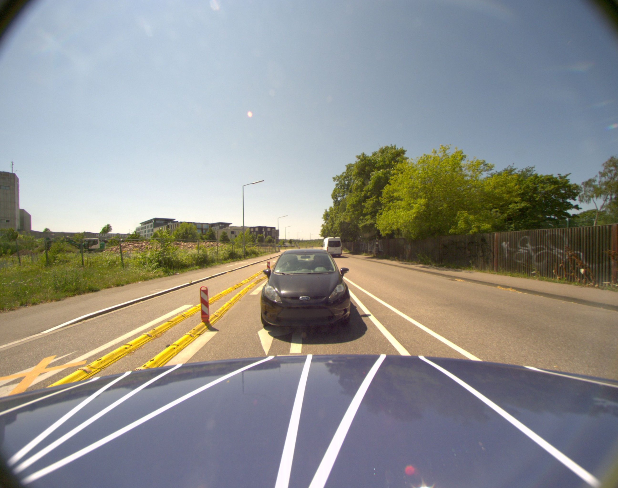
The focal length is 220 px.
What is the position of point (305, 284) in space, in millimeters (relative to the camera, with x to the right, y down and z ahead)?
(-89, 731, 4183)

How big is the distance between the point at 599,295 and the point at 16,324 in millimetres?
15431

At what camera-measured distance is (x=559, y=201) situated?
4200 cm

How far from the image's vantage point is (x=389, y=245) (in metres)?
22.5

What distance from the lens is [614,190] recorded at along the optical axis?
4575 cm

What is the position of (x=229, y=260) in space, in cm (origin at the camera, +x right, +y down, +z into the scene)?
(-751, 133, 2013)

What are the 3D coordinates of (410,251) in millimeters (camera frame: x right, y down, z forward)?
(8653, 412, 18672)

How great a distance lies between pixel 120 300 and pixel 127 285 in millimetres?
2519

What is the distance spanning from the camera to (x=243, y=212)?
79.7ft

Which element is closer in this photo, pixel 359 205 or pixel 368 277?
pixel 368 277

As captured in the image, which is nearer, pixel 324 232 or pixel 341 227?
pixel 341 227

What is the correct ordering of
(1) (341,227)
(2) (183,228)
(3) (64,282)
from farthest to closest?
1. (2) (183,228)
2. (1) (341,227)
3. (3) (64,282)

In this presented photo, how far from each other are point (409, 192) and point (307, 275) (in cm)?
1155

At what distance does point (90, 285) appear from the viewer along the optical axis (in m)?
7.64

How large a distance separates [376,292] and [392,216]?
1202 cm

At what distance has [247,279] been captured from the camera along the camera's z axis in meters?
11.1

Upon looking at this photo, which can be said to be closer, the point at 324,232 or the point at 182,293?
the point at 182,293

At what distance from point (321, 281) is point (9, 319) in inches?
292

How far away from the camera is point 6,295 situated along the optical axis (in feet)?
21.0

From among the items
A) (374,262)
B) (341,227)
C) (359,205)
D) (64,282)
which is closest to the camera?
(64,282)

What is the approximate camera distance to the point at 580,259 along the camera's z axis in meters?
7.70

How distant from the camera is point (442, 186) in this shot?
49.6 ft

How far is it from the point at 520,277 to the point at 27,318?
16485 millimetres
